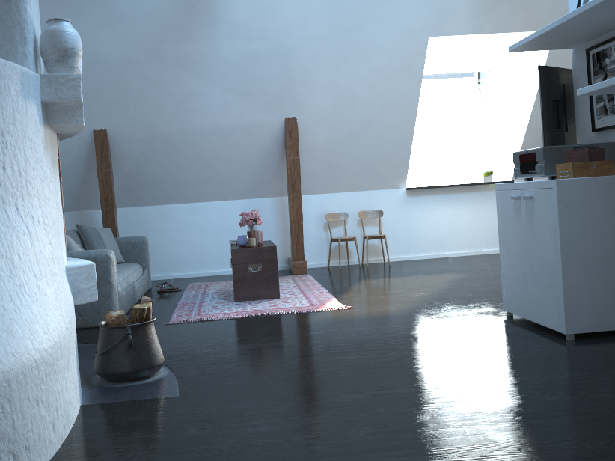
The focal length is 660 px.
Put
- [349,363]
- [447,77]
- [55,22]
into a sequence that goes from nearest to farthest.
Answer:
[55,22] < [349,363] < [447,77]

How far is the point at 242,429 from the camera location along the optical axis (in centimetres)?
270

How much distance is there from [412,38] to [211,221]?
11.0 ft

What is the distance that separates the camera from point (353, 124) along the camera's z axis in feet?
26.1

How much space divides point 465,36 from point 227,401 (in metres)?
5.64

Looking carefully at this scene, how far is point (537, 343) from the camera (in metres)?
3.85

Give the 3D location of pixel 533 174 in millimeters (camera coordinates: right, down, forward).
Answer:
(1466, -363, 4354)

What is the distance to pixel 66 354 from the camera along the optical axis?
9.38 ft

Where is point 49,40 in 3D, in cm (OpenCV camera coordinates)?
(-125, -92, 313)

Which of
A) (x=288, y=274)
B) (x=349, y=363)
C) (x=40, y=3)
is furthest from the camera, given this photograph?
(x=288, y=274)

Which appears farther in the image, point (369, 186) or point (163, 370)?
point (369, 186)

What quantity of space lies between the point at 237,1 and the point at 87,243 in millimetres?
2960

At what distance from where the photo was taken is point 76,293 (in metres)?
3.42

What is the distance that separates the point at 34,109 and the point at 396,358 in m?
2.27

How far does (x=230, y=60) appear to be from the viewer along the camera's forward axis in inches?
282

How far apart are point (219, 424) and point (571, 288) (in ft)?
7.23

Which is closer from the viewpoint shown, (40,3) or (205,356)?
(205,356)

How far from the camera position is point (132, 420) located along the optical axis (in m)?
2.89

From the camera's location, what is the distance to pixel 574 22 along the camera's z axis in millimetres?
3881

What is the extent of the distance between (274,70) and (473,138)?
19073mm

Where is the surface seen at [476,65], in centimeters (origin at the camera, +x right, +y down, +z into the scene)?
(229, -223, 901)

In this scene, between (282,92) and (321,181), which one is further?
(321,181)

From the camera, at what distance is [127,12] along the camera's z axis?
6.62 metres
